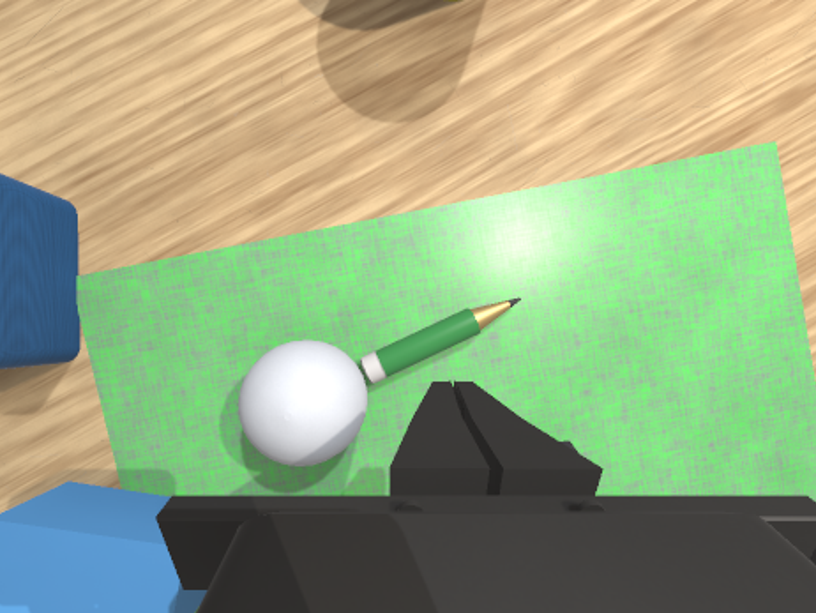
Compute the distance from the fingertips to the ball located at (302, 403). about 0.069 metres
Say how far the tool tip is from the tray located at (16, 272). about 0.230 metres
How much should the claw move across and up or down to aim at the block located at (83, 571)? left: 0.181 metres, down: 0.109 metres
